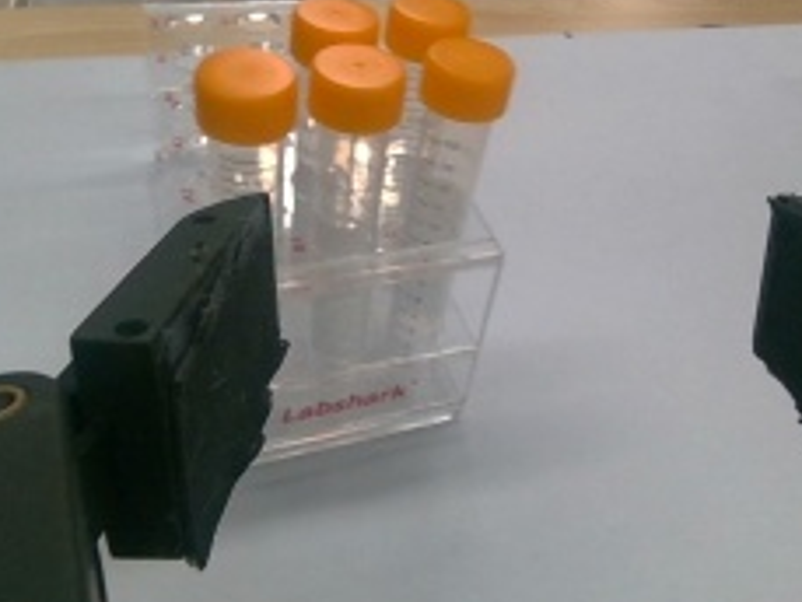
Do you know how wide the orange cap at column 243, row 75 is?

Approximately 1.9 cm

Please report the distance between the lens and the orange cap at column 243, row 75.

Approximately 15.2 cm

